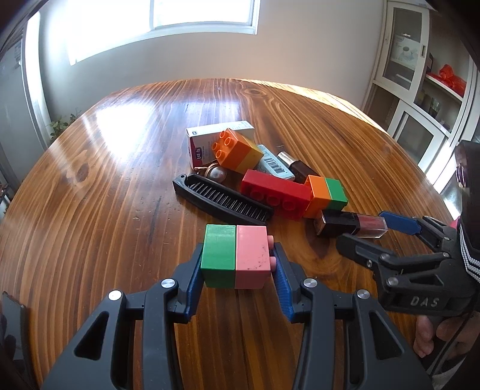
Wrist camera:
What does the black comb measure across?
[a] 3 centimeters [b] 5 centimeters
a
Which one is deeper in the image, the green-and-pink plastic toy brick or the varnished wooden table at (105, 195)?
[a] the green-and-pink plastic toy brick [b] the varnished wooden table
b
